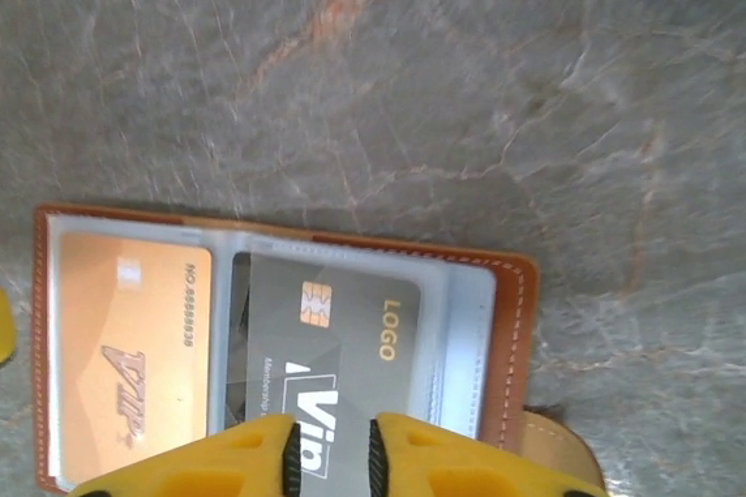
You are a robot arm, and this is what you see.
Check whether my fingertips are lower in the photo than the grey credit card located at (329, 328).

yes

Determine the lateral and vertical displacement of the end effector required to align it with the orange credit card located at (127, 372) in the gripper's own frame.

left: 6.5 cm, down: 3.4 cm

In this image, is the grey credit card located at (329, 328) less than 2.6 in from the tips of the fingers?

yes

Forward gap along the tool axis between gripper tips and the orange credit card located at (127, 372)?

approx. 5.7 cm

